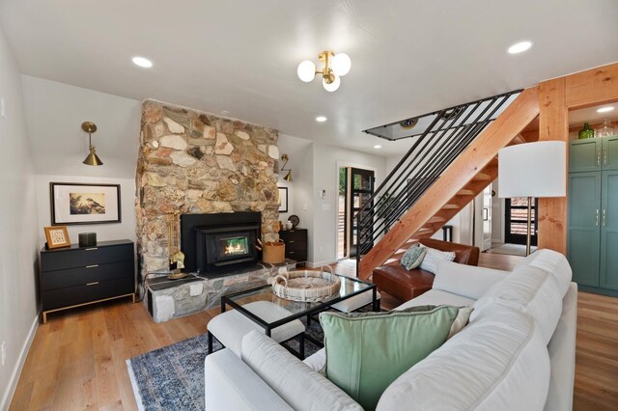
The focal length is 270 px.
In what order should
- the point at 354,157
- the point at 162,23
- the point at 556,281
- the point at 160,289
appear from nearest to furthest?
1. the point at 556,281
2. the point at 162,23
3. the point at 160,289
4. the point at 354,157

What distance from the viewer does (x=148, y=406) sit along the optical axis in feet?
5.55

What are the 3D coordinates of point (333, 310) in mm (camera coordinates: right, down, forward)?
(214, 909, 2373)

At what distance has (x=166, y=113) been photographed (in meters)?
3.26

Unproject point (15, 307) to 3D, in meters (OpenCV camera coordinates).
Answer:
(-2.19, 0.76, 2.04)

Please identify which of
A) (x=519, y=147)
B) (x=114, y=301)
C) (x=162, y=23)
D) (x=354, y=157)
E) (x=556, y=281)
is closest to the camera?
(x=556, y=281)

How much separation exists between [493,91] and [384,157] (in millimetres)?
3771

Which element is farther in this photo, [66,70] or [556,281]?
[66,70]

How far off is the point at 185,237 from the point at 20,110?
1.93 meters

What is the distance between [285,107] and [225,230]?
1.74 meters

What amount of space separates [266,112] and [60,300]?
309 cm

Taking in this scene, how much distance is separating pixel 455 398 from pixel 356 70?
7.99ft

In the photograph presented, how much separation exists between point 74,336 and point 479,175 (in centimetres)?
462

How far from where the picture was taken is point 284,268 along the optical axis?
394 cm

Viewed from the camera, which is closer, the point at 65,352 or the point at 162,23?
the point at 162,23

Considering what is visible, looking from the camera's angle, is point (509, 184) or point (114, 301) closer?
point (509, 184)

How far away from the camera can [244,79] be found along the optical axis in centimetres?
258

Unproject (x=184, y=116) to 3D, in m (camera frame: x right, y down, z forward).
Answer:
(-1.55, -1.11, 3.41)

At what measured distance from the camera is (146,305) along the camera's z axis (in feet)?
10.6

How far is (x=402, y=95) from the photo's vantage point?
296 centimetres

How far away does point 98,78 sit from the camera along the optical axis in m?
2.54

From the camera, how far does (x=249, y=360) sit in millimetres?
1022

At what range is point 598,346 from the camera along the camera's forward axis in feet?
7.64
